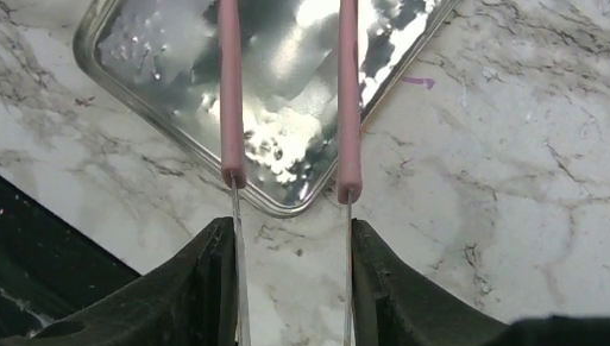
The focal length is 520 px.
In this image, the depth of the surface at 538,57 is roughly 27.7 cm.
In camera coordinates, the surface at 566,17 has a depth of 27.3 cm.
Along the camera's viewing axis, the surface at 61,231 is 34.6 cm out.
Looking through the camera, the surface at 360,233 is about 12.8 cm away.
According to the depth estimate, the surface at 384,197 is 29.9 cm from the camera.
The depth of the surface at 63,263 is 34.7 cm.
